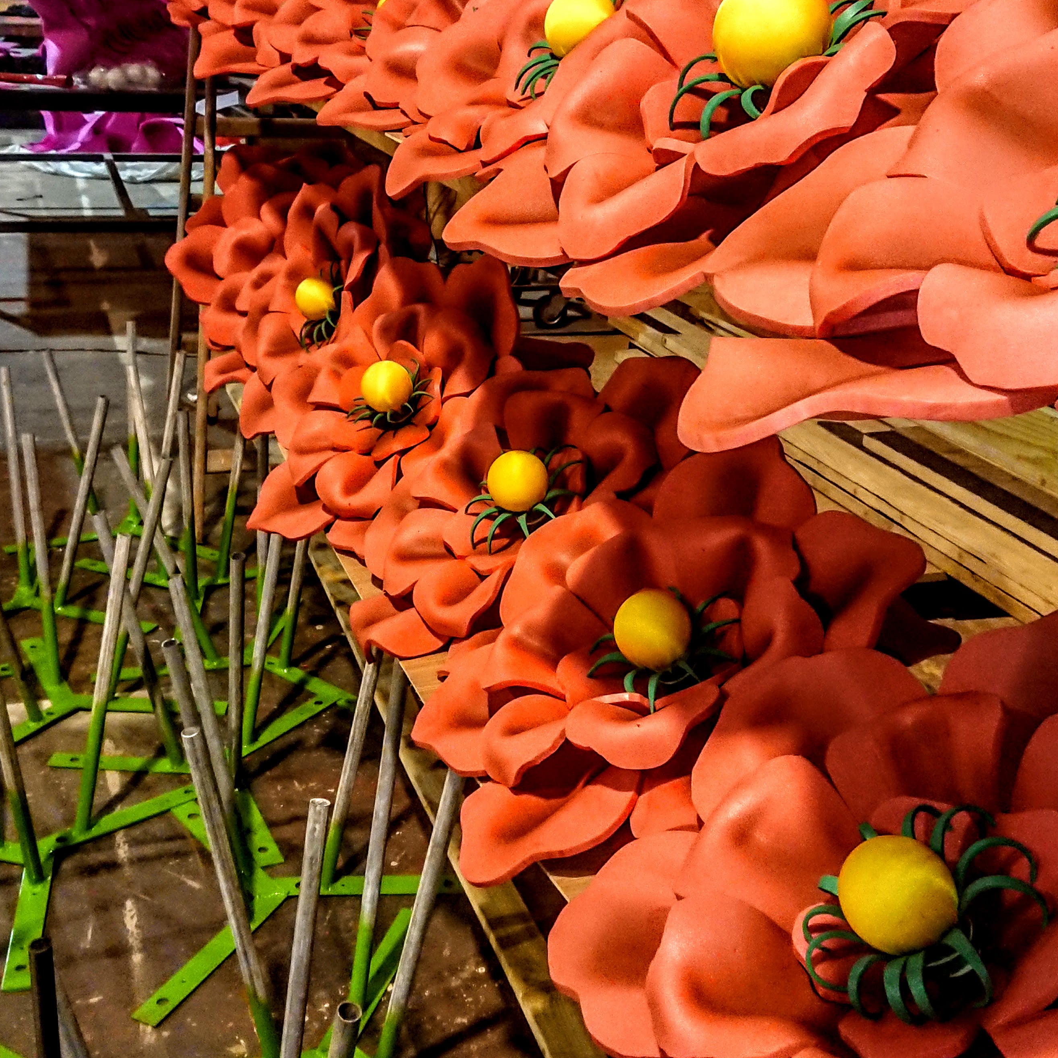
1. Which lies at a shorter distance from the camera: the red flower head @ (x=766, y=93) or the green metal stand @ (x=266, y=908)?
The red flower head, by the look of it.
2. Which would the camera see as farther away: pixel (x=939, y=188) or pixel (x=661, y=28)?
Pixel (x=661, y=28) lies farther out.
3. How far away from the viewer does pixel (x=840, y=301) sit? Round it.
Close to 38 inches.
4. Quick check: how far is the red flower head @ (x=766, y=93) from the green metal stand @ (x=266, y=908)? Round it.
The distance is about 67 inches.
5. Range to pixel (x=181, y=887)? Round it.
Its depth is about 99 inches.
6. How far does pixel (x=840, y=301) sit from pixel (x=661, y=28)? Round it.
Somewhere around 15 inches.
7. Based on this photo, what's the distance between pixel (x=181, y=887) and pixel (x=939, y=188)? Round it.
~76 inches
